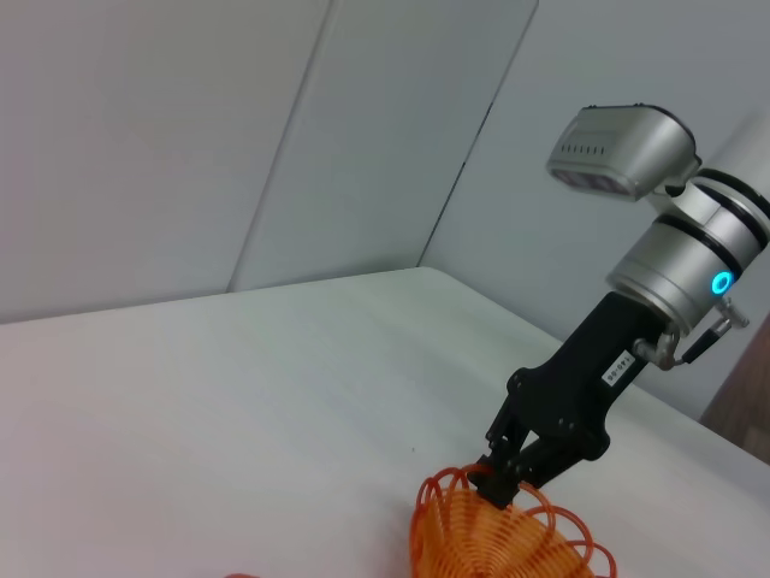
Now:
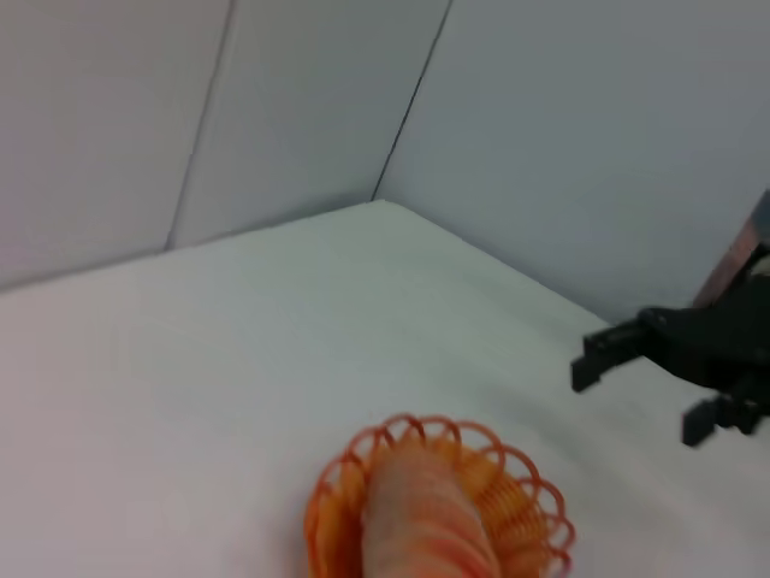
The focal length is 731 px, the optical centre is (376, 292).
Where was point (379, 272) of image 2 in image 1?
[425, 327]
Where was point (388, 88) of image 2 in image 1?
[438, 159]
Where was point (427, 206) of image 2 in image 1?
[472, 272]
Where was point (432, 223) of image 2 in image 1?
[476, 288]
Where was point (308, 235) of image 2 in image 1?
[358, 290]
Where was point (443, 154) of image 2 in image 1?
[488, 223]
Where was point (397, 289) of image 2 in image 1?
[442, 343]
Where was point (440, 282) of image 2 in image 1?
[483, 340]
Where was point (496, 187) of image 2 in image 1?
[539, 255]
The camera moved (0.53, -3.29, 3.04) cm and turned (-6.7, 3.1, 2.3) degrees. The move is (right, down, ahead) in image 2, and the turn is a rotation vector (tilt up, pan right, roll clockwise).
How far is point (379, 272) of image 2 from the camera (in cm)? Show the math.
In image 1: (425, 327)
Lens distortion: small
With the camera's turn undone = (425, 327) rotated by (6.7, -3.1, -2.3) degrees = (385, 240)
Disparity in y = 240 - 272 = -32 px
Pixels from centre = 240 - 292 = -52 px
Depth = (focal length * move down - pixels from centre * move ahead) / disparity = (731 * (-3.29) - (-52) * 3.04) / (-32) = (-2404.99 - (-158.08)) / (-32) = -2246.91 / (-32) = 70.2 cm
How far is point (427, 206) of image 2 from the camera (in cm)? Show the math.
In image 1: (472, 272)
Lens distortion: small
With the camera's turn undone = (472, 272) rotated by (6.7, -3.1, -2.3) degrees = (430, 183)
Disparity in y = 183 - 206 = -23 px
Pixels from centre = 183 - 292 = -109 px
Depth = (focal length * move down - pixels from centre * move ahead) / disparity = (731 * (-3.29) - (-109) * 3.04) / (-23) = (-2404.99 - (-331.36)) / (-23) = -2073.63 / (-23) = 90.2 cm
